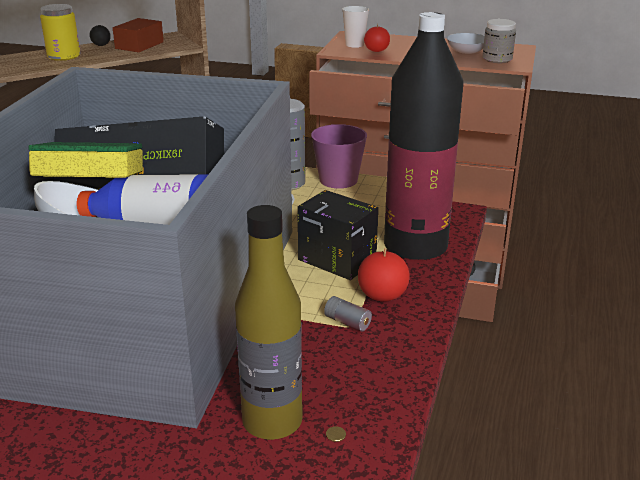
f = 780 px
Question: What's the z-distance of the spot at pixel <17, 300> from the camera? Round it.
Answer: 73 centimeters

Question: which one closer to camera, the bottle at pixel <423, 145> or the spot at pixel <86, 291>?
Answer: The spot at pixel <86, 291>

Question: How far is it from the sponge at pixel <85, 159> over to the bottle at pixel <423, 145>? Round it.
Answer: 40 centimeters

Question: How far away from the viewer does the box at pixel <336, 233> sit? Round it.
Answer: 97 centimeters

